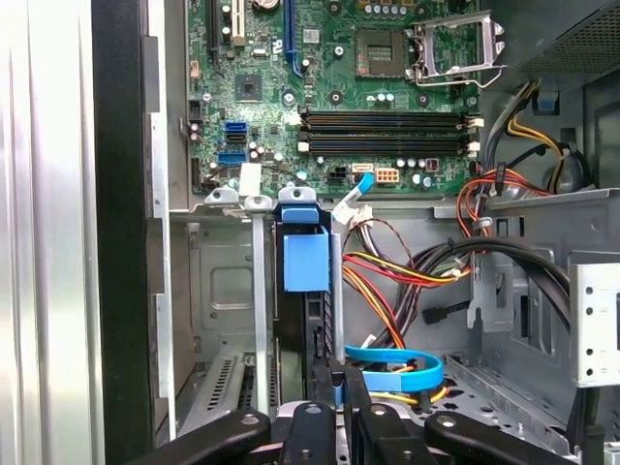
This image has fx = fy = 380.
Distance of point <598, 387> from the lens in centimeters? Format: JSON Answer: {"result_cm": 20.1}
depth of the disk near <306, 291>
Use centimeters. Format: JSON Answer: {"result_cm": 17.9}
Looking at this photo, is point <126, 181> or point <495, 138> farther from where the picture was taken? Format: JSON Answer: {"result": "point <495, 138>"}
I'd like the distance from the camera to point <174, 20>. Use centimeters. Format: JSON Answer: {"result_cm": 27.5}
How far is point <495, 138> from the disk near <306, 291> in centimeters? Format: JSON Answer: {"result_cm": 23.6}
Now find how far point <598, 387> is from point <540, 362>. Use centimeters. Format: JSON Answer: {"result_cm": 6.0}
